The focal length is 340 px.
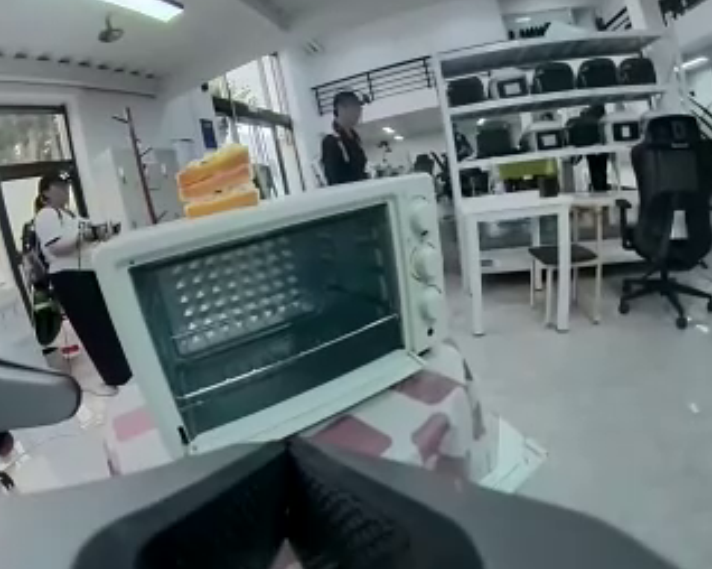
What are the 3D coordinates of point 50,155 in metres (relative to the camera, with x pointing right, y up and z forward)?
(-2.912, 1.258, 2.313)

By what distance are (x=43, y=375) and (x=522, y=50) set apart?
3.071 meters

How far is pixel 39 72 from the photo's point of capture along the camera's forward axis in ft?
6.125

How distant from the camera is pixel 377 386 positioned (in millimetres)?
432

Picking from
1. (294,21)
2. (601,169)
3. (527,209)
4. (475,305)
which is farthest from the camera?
(294,21)

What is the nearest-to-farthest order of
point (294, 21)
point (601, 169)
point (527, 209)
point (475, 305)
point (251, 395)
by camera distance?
point (251, 395) → point (527, 209) → point (475, 305) → point (601, 169) → point (294, 21)

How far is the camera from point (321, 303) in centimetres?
64.9

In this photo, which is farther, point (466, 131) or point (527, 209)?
point (466, 131)

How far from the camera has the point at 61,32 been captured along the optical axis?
5.511ft

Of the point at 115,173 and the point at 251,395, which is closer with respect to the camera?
the point at 251,395

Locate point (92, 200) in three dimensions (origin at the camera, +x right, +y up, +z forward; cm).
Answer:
(-259.1, 83.8, 266.5)

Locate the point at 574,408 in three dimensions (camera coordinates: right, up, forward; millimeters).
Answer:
(939, -524, 1322)

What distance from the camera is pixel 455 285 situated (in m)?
2.863

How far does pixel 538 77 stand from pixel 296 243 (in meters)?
2.669

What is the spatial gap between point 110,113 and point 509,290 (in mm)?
4207

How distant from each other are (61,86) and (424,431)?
397.3cm

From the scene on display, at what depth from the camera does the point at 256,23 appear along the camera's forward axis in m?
2.692

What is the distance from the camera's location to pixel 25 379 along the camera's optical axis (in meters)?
0.109

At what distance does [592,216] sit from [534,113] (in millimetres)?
998

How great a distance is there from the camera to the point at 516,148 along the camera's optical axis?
248.2 cm

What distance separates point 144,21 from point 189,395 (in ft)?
10.993

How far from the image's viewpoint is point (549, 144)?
2397 mm

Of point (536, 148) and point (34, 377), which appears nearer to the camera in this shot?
point (34, 377)
